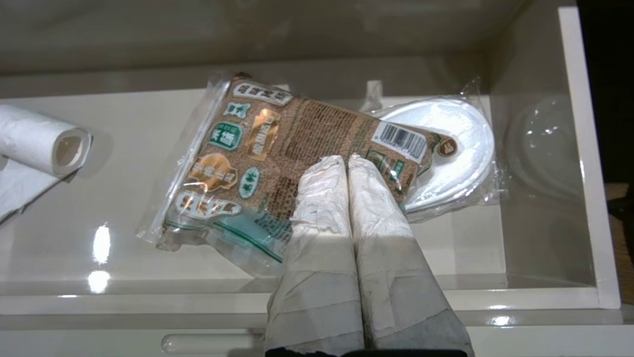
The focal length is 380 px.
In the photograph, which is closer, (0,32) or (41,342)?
(41,342)

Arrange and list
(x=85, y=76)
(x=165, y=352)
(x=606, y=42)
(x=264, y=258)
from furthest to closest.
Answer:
(x=606, y=42) → (x=85, y=76) → (x=264, y=258) → (x=165, y=352)

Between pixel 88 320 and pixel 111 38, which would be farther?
pixel 111 38

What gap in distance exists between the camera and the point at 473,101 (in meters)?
0.465

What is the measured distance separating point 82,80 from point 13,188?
0.157m

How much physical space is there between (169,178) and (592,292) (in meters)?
0.427

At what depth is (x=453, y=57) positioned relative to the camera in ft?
1.559

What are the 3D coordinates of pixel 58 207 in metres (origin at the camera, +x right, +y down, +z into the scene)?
(-0.317, 0.036, 0.465)

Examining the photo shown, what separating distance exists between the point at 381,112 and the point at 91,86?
14.47 inches

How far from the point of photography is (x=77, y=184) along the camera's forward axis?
46.9cm

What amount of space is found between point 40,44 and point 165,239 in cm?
25.5

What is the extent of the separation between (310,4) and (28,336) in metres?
0.342

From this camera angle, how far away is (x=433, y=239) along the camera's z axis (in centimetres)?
44.7

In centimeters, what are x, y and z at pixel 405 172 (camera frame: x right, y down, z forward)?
(8.2, -0.4, 36.3)

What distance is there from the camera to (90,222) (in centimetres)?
45.9

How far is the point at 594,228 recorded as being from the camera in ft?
0.998

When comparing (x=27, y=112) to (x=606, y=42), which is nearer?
(x=27, y=112)

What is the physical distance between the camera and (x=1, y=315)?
0.986 feet

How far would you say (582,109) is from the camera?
0.320 m

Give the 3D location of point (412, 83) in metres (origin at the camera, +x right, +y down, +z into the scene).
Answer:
(0.114, -0.113, 0.473)

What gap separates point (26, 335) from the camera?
0.243m

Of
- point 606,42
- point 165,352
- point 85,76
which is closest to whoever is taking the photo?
point 165,352

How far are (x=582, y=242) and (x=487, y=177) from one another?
139mm
